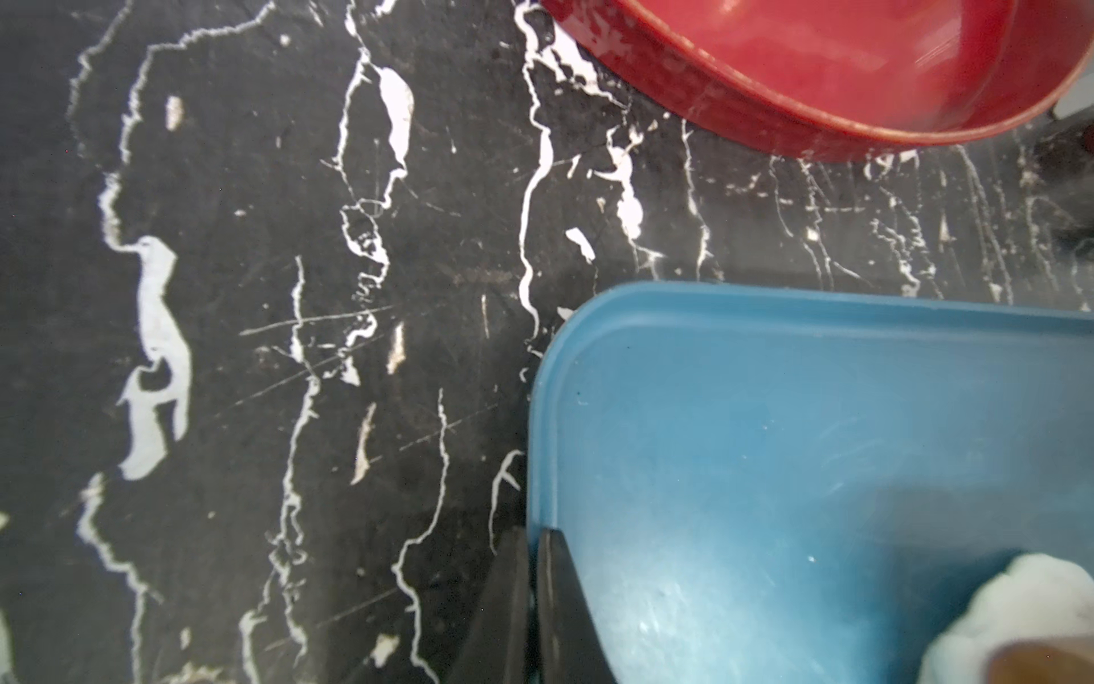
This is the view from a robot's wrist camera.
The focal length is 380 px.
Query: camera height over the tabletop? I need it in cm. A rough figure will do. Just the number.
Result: 11
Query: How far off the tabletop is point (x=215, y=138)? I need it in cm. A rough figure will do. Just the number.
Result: 0
